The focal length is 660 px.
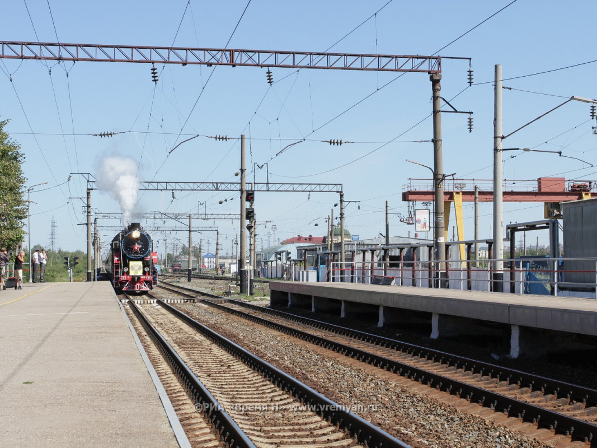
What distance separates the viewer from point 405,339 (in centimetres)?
1590

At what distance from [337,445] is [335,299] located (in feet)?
55.6

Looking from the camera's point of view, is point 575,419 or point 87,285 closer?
point 575,419

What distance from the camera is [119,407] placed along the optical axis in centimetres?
730

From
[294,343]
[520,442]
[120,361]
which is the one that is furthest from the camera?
[294,343]

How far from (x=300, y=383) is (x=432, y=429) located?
238 cm

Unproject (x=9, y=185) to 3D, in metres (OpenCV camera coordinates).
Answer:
(-11.44, -1.51, 26.04)

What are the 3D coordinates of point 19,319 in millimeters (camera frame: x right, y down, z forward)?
(-6936, 2370, 16365)

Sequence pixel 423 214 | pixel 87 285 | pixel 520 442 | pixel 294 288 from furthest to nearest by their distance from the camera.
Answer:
pixel 423 214 > pixel 87 285 > pixel 294 288 > pixel 520 442

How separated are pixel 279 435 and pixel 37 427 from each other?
2.48m

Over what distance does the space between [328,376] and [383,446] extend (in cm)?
465

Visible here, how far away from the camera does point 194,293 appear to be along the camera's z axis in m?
38.3

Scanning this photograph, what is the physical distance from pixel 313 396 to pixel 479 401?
224 centimetres

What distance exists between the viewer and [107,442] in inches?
234

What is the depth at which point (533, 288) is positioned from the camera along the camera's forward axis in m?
22.8

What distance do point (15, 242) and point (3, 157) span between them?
1435cm

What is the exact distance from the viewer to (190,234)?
66.3 meters

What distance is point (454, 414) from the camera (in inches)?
323

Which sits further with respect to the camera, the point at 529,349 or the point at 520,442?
the point at 529,349

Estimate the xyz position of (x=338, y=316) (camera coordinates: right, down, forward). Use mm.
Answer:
(1401, 3267, 23360)

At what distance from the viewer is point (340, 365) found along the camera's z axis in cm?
1218

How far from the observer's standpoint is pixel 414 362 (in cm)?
1227

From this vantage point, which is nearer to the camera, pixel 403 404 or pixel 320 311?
pixel 403 404
